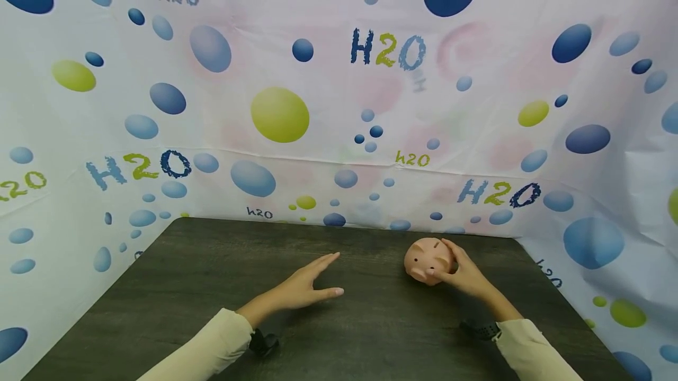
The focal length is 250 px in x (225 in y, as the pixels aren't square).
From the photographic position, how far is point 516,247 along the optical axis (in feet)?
2.303

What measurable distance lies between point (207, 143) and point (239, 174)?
0.111 meters

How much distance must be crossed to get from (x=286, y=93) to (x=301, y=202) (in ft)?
1.044

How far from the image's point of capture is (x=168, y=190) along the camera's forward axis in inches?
26.08

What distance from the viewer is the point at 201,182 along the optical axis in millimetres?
672

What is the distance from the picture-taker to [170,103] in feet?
1.734

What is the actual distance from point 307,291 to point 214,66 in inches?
19.11

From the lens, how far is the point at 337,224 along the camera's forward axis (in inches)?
29.36

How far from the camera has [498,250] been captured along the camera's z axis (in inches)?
27.27

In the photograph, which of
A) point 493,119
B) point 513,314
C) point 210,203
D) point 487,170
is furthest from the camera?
point 210,203

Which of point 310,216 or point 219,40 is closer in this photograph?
point 219,40

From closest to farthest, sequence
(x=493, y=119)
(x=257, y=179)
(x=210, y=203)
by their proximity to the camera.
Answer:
1. (x=493, y=119)
2. (x=257, y=179)
3. (x=210, y=203)

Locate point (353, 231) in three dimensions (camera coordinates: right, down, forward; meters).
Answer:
(0.039, 0.133, 0.728)

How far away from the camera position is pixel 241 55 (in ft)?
1.502

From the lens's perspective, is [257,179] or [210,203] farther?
[210,203]

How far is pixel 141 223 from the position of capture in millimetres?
679

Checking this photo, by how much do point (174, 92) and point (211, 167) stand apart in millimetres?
203

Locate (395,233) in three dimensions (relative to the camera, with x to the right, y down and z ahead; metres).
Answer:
(0.162, 0.140, 0.730)

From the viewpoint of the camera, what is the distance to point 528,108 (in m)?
0.498

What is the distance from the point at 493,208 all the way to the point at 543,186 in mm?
125

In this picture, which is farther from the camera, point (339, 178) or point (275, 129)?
point (339, 178)

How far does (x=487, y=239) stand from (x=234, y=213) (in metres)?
0.755

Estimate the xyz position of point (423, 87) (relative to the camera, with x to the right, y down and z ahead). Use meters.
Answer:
(0.162, -0.222, 0.484)
